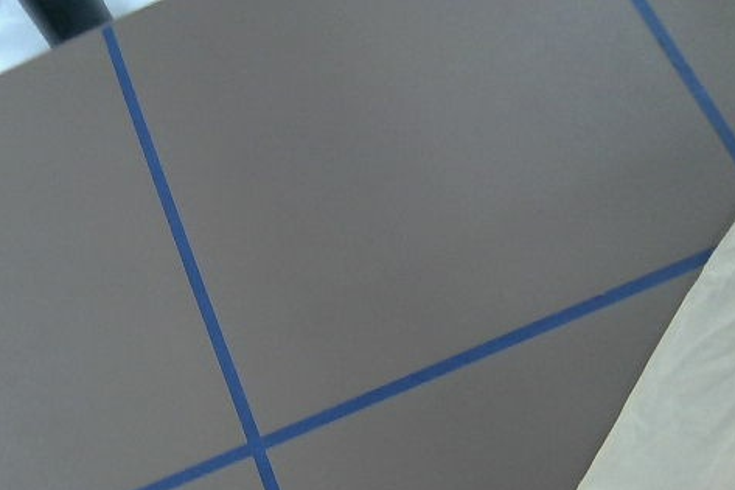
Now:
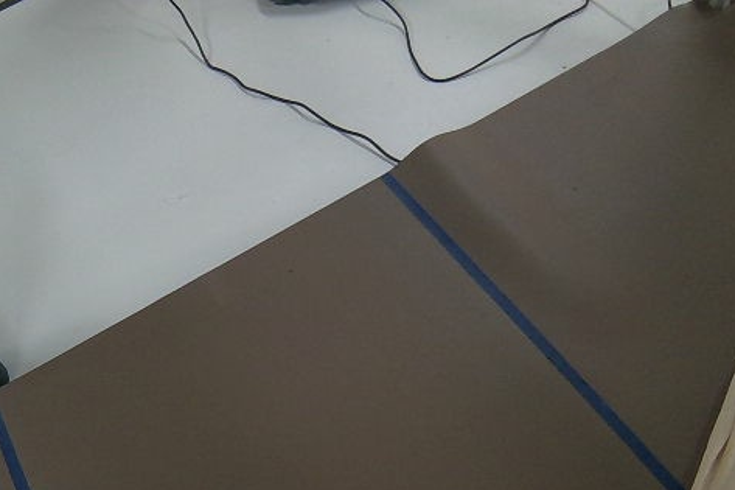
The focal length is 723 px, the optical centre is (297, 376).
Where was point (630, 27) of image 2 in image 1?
out of view
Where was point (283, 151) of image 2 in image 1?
out of view
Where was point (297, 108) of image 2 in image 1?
out of view
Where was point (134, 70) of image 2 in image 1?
out of view
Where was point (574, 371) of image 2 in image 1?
[681, 59]
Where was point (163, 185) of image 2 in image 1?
out of view
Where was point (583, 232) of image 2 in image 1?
out of view
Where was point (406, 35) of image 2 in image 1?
out of view
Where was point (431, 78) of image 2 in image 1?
out of view
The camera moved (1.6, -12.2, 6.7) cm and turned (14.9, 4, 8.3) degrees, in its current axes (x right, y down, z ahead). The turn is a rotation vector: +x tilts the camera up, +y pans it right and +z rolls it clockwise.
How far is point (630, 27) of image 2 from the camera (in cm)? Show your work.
In image 1: out of view, so can't triangulate
Depth by eye ≈ 85.1 cm
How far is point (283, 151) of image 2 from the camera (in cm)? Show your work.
In image 1: out of view, so can't triangulate
Depth by eye ≈ 83.4 cm
